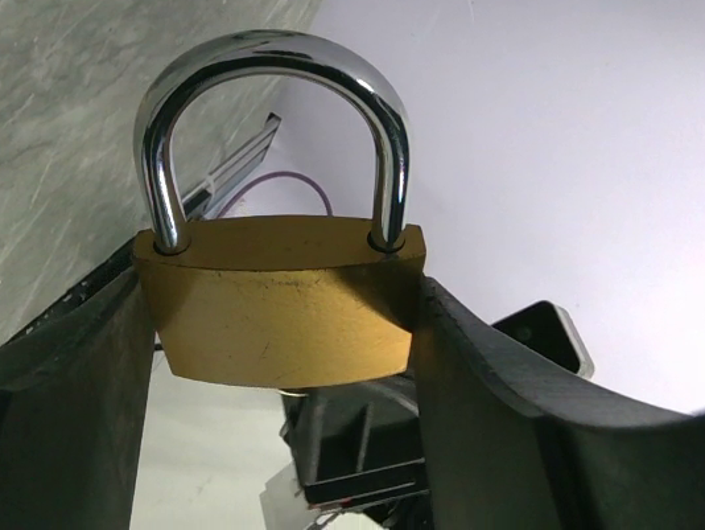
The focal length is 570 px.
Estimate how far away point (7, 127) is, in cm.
23.5
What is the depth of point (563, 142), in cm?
64.6
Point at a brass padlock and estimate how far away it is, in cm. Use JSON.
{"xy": [281, 292], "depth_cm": 12.0}
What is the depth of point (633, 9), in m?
0.564
